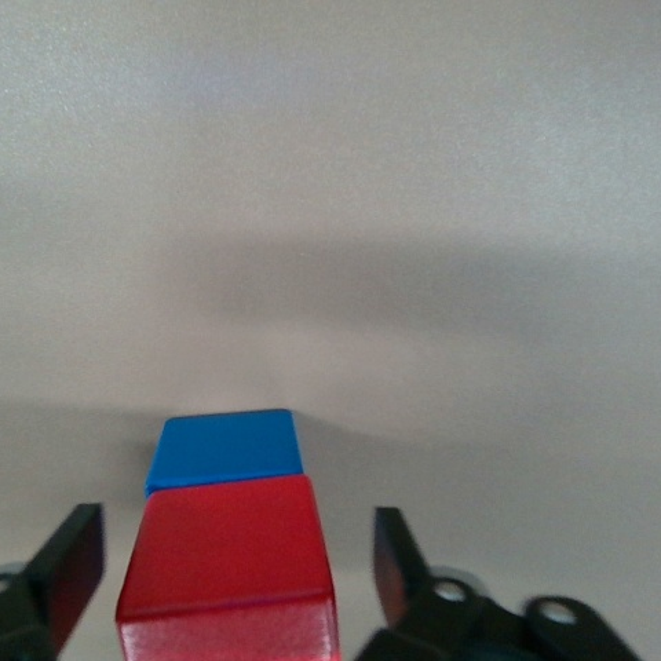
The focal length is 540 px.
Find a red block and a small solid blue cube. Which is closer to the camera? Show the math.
Red block: at (227, 579), depth ≈ 12.5 cm
Small solid blue cube: at (218, 448), depth ≈ 18.0 cm
Depths: 12.5 < 18.0
Closer: red block
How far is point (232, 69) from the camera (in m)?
0.174
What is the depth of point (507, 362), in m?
0.206
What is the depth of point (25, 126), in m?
0.175
